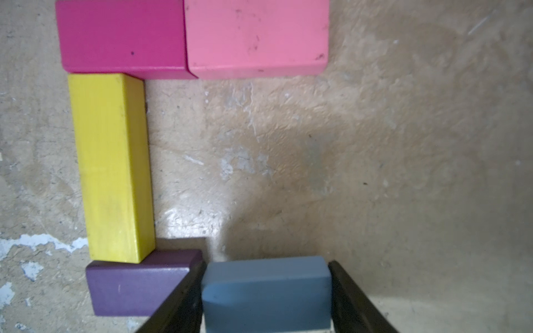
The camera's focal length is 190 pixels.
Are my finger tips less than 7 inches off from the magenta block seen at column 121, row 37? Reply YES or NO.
YES
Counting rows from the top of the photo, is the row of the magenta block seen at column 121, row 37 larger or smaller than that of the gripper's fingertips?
smaller
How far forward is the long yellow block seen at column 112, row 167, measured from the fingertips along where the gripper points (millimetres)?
19 millimetres
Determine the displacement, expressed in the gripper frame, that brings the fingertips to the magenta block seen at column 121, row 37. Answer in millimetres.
left: 64 millimetres, then up: 98 millimetres, then forward: 34 millimetres
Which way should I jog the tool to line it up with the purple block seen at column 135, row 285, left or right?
left
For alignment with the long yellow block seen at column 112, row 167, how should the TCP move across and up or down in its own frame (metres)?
left: 0.076 metres, then up: 0.046 metres
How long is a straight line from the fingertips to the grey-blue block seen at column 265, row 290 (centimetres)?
1.5 centimetres
